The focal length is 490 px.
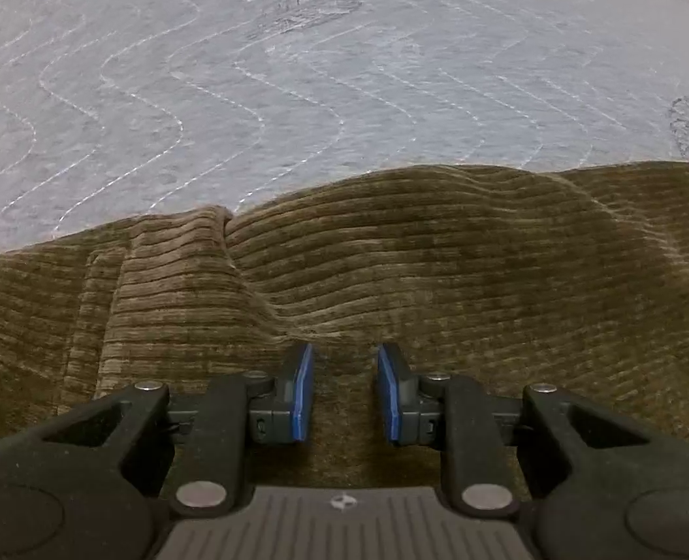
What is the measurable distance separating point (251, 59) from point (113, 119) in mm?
128

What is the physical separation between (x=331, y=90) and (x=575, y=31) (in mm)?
365

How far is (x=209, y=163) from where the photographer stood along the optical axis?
12.44 inches

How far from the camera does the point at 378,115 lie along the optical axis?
36.3 centimetres

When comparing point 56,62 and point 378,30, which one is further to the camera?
point 378,30

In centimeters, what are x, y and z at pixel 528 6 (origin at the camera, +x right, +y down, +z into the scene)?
(23.3, -34.2, 51.0)

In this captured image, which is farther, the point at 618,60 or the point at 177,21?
the point at 618,60

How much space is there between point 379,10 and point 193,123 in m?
0.249

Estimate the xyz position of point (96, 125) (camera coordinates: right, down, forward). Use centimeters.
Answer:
(-18.8, -11.2, 31.8)

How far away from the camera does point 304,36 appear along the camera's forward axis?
403 millimetres

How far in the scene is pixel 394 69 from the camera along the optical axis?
0.397m

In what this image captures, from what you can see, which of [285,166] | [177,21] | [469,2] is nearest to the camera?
[285,166]

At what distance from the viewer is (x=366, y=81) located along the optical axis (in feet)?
1.255

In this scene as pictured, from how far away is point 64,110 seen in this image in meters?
0.320

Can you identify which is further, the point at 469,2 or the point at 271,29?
the point at 469,2

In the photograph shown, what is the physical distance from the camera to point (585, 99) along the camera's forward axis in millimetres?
426

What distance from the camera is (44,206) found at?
0.279m

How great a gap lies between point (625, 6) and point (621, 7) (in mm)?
16

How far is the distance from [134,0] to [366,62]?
0.254m

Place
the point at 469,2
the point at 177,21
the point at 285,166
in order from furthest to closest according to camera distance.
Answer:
1. the point at 469,2
2. the point at 177,21
3. the point at 285,166

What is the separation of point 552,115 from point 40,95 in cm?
45.7

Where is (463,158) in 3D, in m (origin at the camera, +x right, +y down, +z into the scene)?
(0.091, -0.092, 0.354)

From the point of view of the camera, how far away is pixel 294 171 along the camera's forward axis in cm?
32.3
